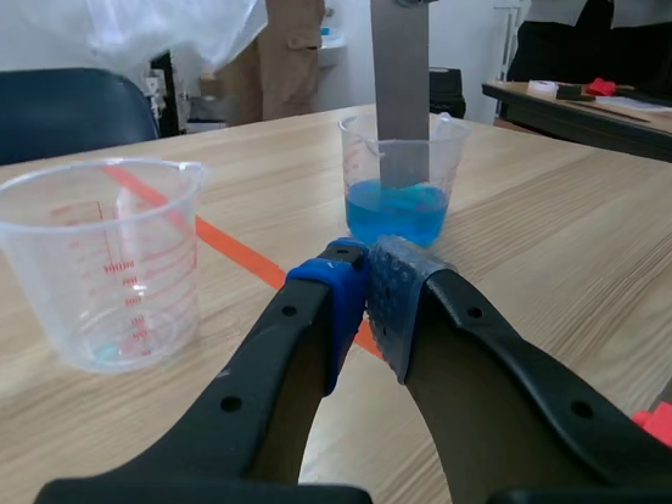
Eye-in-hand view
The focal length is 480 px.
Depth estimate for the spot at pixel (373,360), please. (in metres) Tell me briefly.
I'd say 0.249 metres.

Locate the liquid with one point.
(397,217)

